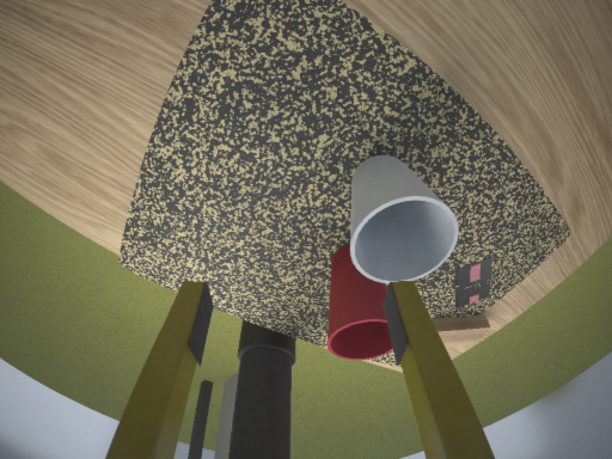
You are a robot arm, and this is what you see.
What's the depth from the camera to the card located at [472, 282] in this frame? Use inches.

14.3 in

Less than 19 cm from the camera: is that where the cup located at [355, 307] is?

No

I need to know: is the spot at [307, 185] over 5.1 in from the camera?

Yes

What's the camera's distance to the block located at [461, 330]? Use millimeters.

394 mm

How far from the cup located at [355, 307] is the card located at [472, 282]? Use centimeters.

21.6 cm

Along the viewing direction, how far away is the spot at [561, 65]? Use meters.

0.191 m

